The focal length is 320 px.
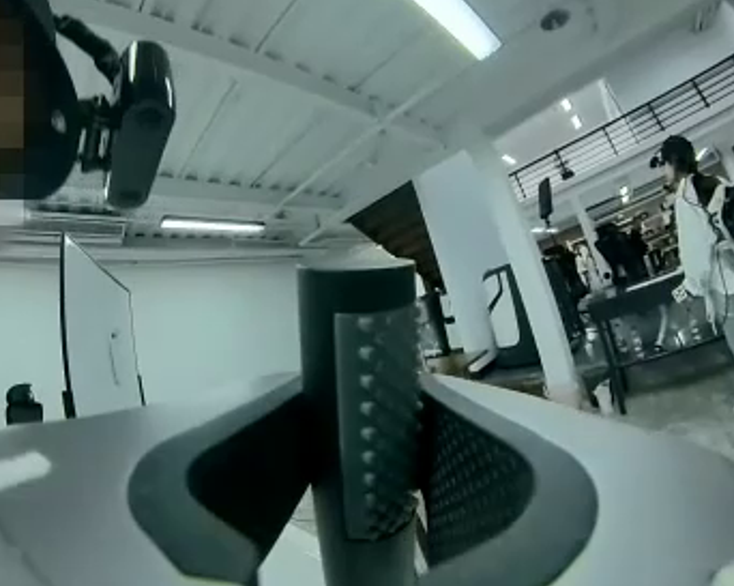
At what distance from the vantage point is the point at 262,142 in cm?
258.7

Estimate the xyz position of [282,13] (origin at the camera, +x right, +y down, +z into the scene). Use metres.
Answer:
(-0.494, -1.533, 1.360)

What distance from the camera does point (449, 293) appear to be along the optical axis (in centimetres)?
338.4

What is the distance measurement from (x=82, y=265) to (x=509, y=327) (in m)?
3.430

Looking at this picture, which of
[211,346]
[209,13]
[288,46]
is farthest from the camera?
[211,346]

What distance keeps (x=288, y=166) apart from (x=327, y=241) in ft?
6.802

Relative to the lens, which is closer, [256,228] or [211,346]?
[256,228]

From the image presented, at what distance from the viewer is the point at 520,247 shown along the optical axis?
2671 millimetres

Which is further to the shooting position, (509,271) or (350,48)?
(509,271)

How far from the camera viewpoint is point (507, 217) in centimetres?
271.8

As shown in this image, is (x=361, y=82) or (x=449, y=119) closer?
(x=361, y=82)

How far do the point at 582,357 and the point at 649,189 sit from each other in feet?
20.401

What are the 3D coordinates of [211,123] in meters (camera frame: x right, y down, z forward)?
(-1.232, -1.270, 2.145)

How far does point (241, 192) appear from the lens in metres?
3.242

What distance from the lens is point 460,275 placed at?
345.7 cm

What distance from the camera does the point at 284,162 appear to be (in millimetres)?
2992

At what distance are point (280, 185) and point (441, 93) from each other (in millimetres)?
2025

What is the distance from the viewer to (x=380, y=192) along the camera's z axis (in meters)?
3.720

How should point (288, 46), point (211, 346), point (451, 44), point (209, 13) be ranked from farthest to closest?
point (211, 346) > point (451, 44) > point (288, 46) > point (209, 13)

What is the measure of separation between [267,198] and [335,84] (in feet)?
5.706

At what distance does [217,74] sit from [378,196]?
7.996 ft

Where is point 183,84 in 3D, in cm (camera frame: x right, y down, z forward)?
(-124.1, -131.8, 168.5)

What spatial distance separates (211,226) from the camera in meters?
3.215
